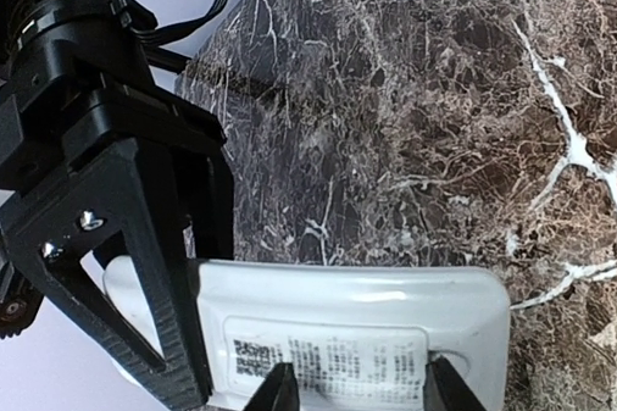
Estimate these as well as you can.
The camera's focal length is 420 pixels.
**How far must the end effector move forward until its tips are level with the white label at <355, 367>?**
6 mm

